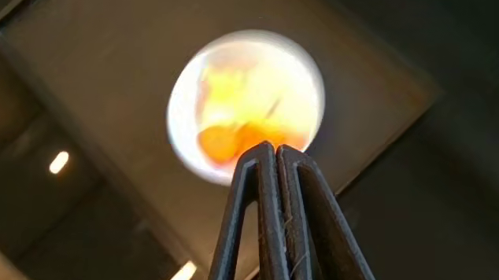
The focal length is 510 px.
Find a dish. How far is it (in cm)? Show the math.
Pixel: (245, 85)
Edges: (168, 136), (317, 68)
Size in pixels = √((317 - 168)² + (136 - 68)²) = 164 px
Real size ≈ 12.9 cm
Distance = focal length · real size / size in pixels = 510 · 12.9 / 164 = 40.1 cm
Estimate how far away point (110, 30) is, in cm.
47.7
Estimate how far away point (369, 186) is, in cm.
41.3
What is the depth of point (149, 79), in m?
0.461
